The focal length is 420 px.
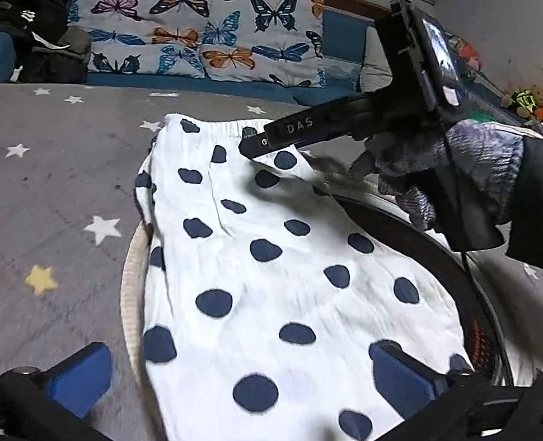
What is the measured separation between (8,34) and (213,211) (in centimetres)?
142.0

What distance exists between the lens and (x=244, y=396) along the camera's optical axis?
19.0cm

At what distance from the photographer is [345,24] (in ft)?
6.698

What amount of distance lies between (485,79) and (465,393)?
2.803 metres

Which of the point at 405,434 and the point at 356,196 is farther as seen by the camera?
the point at 356,196

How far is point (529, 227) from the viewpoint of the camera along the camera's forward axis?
0.266m

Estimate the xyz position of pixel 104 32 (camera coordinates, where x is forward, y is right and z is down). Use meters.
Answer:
(1.581, -0.709, -0.828)

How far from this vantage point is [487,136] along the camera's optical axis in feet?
0.906

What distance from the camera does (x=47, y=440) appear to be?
0.201ft

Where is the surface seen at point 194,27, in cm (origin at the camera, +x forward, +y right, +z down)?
(173.2, -33.6, -88.3)

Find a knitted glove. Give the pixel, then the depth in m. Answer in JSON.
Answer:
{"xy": [487, 154], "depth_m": 0.273}

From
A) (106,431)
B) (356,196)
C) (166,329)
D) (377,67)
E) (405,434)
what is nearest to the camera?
(405,434)

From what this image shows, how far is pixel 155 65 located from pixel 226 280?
1.574 m

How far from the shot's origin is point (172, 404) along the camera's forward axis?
173 mm

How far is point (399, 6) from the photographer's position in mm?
262

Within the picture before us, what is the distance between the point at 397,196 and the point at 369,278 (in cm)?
8.3

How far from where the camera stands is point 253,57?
1820mm

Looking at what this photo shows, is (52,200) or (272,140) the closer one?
(52,200)
